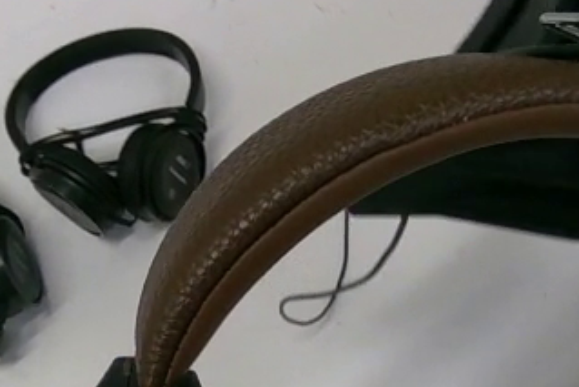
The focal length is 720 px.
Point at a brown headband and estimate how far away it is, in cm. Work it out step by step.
Position in the image: (405, 119)
Endpoints: (140, 302), (574, 63)
Apparent span = sqrt((574 - 140)**2 + (302 - 63)**2) = 495 px
Real span ~ 7.7 cm
Depth = focal length * real span / apparent span = 720 * 7.7 / 495 = 11.2 cm
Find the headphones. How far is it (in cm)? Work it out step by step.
Position in the image: (158, 169)
Endpoints: (19, 148), (203, 114)
Apparent span = sqrt((203 - 19)**2 + (148 - 114)**2) = 187 px
Real span ~ 13.0 cm
Depth = focal length * real span / apparent span = 720 * 13.0 / 187 = 50.1 cm
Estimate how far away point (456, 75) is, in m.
0.106
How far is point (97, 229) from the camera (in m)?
0.491
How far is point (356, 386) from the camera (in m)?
0.478
